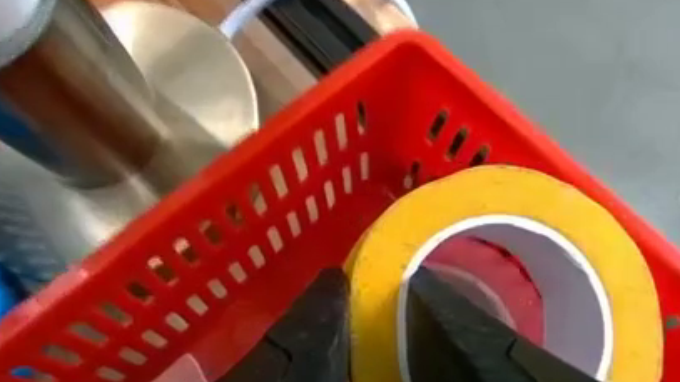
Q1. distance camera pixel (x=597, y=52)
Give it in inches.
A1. approximately 48.3 inches

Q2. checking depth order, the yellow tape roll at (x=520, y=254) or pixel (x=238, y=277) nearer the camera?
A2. the yellow tape roll at (x=520, y=254)

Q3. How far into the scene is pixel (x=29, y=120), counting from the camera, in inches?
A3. approximately 4.7 inches

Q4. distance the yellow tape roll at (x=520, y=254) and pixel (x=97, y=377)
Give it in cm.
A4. approximately 10.5 centimetres

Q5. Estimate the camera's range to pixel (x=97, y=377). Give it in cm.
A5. approximately 13.2 centimetres

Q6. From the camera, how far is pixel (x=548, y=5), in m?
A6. approximately 1.278 metres

